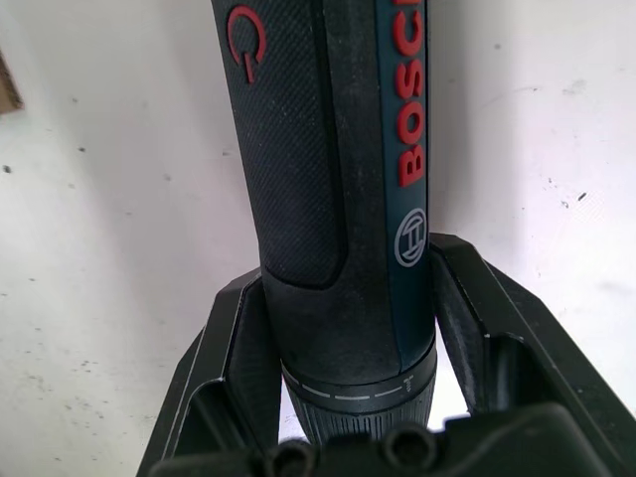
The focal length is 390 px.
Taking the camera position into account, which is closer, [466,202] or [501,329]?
[501,329]

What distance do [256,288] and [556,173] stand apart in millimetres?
77

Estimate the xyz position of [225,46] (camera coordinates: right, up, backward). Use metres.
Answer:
(-0.015, 0.031, -0.064)

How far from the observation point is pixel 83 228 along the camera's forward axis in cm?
11.3

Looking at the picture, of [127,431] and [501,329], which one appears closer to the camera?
[501,329]

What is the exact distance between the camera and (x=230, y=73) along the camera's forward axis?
6.6 centimetres

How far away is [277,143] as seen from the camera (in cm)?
6.5

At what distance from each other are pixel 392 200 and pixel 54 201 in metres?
0.099

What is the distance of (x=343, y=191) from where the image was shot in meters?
0.065

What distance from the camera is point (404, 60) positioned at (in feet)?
0.200

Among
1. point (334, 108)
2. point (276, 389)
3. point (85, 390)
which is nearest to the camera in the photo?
point (334, 108)

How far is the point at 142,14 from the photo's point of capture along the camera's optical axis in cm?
8.4

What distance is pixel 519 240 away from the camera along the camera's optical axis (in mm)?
104

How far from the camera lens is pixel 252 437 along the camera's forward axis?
69 mm

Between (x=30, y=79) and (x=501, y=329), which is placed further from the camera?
(x=30, y=79)

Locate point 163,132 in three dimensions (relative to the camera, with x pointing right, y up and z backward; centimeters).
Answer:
(-3.8, 2.5, -9.5)

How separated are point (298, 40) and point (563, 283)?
0.317 feet

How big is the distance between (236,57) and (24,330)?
5.17 inches

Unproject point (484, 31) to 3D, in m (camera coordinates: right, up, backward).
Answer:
(0.036, 0.044, -0.083)

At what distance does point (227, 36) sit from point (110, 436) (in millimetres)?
161

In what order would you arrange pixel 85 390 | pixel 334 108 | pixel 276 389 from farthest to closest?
1. pixel 85 390
2. pixel 276 389
3. pixel 334 108

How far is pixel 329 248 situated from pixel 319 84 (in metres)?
0.027

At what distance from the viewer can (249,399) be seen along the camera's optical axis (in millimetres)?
69
